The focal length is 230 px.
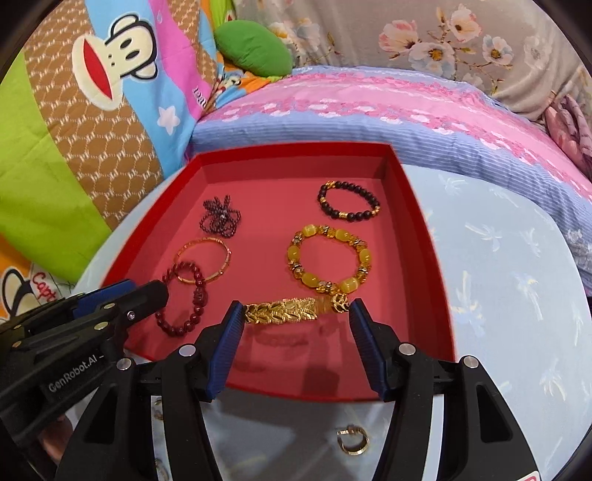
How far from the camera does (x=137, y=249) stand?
0.176 m

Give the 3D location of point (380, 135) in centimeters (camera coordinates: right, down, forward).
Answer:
(12.6, -17.2, 30.1)

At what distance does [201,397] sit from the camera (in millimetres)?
62

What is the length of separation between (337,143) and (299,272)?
15.0 cm

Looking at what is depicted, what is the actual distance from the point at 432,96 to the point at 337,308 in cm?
68.7

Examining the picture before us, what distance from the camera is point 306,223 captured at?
219mm

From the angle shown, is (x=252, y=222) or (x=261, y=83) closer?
(x=252, y=222)

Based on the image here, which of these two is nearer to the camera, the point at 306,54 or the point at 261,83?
the point at 261,83

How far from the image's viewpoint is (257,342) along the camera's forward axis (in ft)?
0.482

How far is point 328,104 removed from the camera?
1.268ft

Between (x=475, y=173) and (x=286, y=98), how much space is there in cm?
40.7

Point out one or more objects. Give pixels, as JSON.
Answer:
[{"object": "green cushion", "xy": [255, 48]}, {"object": "monkey-print quilt", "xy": [93, 111]}]

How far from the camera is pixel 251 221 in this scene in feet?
0.756

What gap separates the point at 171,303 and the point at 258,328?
0.278 ft

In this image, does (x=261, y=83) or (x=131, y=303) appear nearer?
(x=131, y=303)

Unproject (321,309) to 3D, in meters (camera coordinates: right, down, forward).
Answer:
(0.017, 0.042, 0.156)

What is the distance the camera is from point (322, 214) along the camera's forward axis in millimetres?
224

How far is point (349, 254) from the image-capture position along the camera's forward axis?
0.614ft
